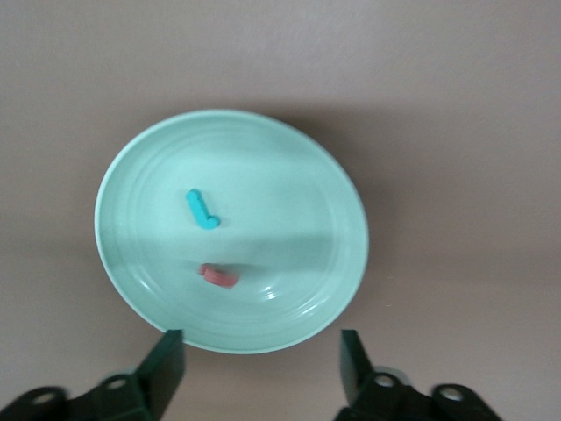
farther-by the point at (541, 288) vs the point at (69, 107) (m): 0.04
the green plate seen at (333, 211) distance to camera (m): 0.24
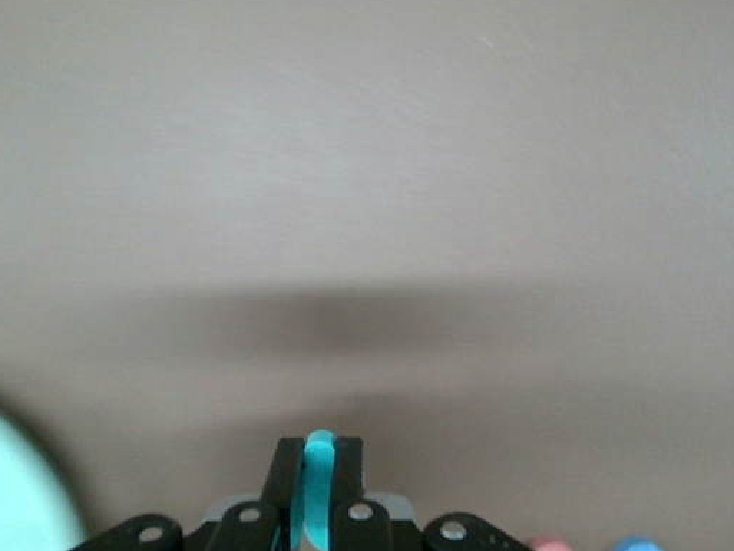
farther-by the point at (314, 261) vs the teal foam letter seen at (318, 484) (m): 0.09
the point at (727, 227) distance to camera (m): 0.26
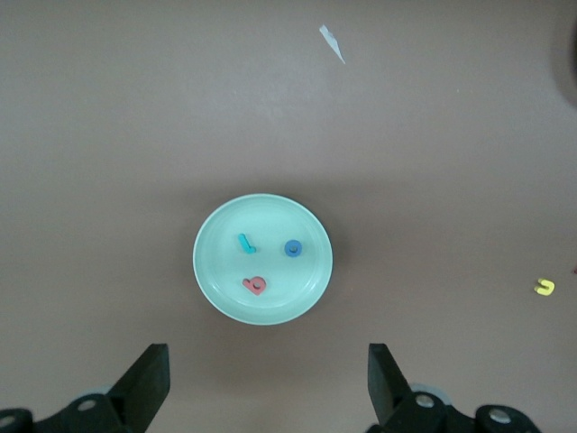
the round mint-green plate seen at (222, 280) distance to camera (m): 0.52
